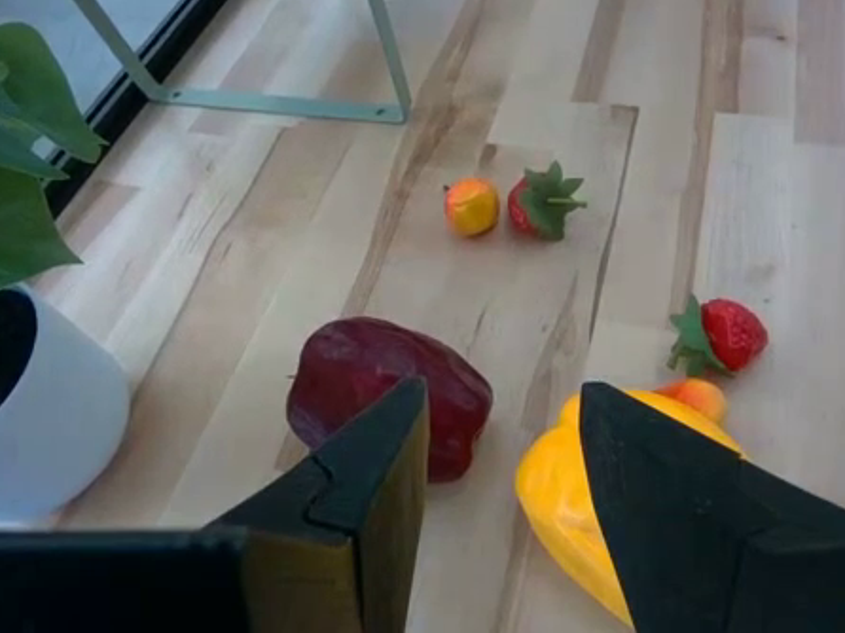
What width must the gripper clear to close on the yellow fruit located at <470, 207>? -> 2.8 centimetres
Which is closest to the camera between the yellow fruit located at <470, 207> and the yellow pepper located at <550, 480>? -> the yellow pepper
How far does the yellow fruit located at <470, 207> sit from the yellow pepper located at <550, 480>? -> 16.3 centimetres
